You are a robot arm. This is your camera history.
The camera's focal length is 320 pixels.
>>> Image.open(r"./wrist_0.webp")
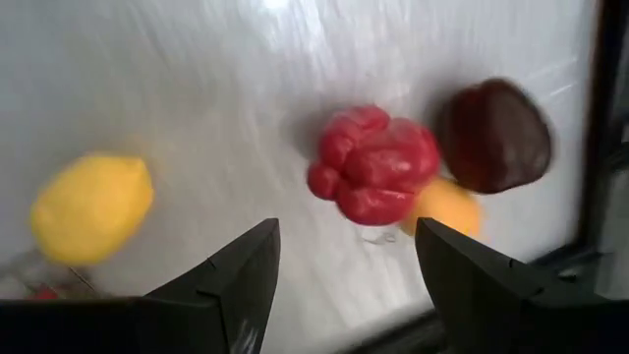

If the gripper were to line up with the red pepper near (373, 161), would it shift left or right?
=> Right
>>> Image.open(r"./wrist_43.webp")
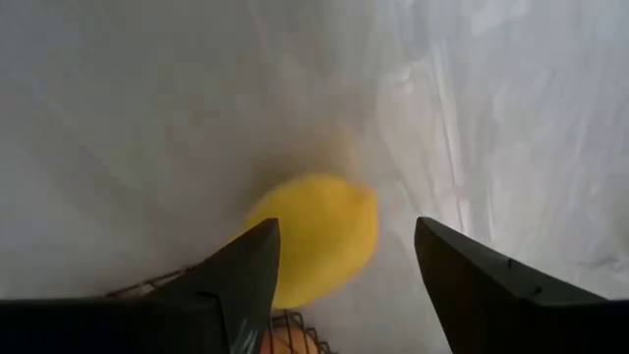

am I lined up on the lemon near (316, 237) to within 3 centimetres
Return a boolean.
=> True
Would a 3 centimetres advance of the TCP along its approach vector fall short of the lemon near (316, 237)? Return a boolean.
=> False
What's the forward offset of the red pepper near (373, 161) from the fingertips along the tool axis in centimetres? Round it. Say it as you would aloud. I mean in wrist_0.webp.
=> Seven centimetres
